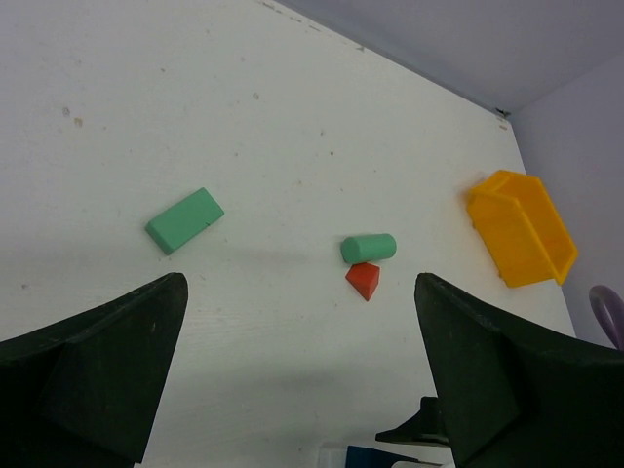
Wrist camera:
Compute the depth difference, the point at 578,122 minus the mint brick @ 184,219. Measure in m. Just the number.

0.478

I want to know how far the mint brick @ 184,219 is from the point at 40,408. Measure in m. Just the number.

0.245

In the actual world, the point at 390,192 is how far from the point at 578,122, in m? Just the number.

0.558

Let me know the depth of the point at 258,150. Measure in m. Just the number.

0.397

Distance of the point at 390,192 from the lens, in m? Just the number.

0.508

Tell me which of the point at 40,408 and the point at 226,360 sits nearer to the lens.

point at 40,408

